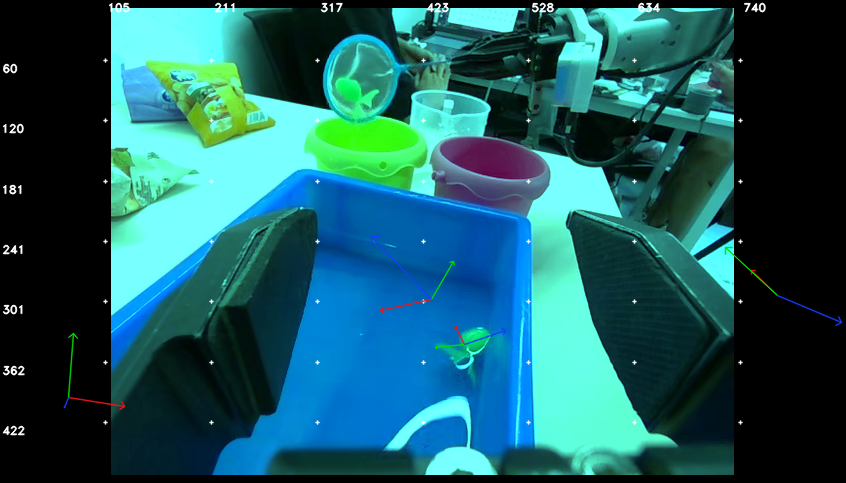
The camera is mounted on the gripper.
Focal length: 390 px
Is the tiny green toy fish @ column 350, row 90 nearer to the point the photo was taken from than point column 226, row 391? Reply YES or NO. NO
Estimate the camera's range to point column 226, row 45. ~0.788 m
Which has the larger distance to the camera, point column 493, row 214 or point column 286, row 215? point column 493, row 214
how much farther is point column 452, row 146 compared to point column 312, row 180 ~0.083 m
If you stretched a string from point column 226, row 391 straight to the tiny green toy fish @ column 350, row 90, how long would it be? ~0.339 m
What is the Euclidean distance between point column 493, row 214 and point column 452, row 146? ~0.134 m
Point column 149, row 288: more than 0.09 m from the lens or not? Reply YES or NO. YES
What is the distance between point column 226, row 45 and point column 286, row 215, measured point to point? ~0.900 m
